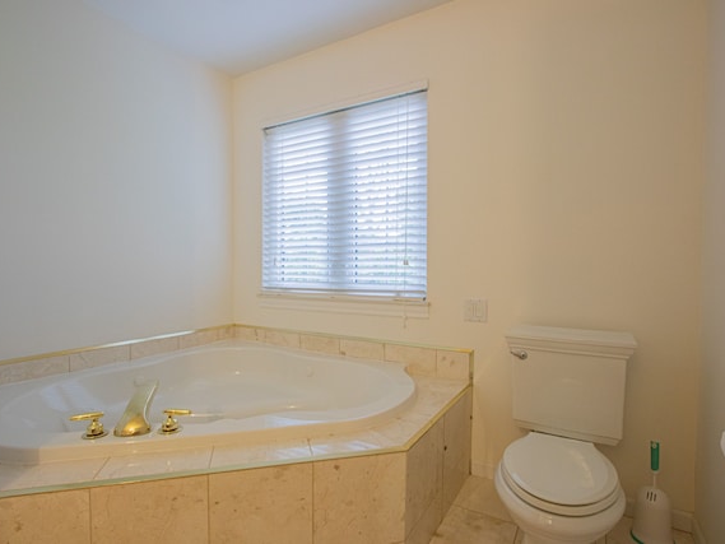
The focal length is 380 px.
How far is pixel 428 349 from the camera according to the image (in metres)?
2.08

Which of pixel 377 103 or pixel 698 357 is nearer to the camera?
pixel 698 357

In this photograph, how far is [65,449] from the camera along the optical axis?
1.13 meters

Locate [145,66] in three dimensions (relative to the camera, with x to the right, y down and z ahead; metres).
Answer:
(-1.28, -1.21, 2.18)

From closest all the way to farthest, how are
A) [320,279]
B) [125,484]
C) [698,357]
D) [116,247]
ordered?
1. [125,484]
2. [698,357]
3. [116,247]
4. [320,279]

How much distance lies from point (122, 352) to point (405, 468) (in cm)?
173

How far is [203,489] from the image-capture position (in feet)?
3.56

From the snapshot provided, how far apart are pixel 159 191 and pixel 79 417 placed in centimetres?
144

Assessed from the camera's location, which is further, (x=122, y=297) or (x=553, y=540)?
(x=122, y=297)

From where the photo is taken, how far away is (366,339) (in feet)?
7.44

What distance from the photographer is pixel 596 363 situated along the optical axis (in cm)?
156

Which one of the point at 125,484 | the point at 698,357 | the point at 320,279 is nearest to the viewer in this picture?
the point at 125,484

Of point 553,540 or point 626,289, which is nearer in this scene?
point 553,540

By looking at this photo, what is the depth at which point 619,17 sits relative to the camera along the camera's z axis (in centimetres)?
166

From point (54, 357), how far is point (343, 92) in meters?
2.12

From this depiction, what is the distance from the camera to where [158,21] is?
6.73ft

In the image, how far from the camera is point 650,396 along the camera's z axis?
1.64 m

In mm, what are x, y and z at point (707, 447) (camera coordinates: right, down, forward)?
(1263, 644, 1442)

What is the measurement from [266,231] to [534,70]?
6.06ft

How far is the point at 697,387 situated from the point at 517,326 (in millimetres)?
686

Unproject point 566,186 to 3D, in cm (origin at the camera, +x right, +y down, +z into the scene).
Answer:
(93, -39, 177)

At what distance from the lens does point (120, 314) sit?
2.09 meters

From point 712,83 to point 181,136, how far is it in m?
2.63
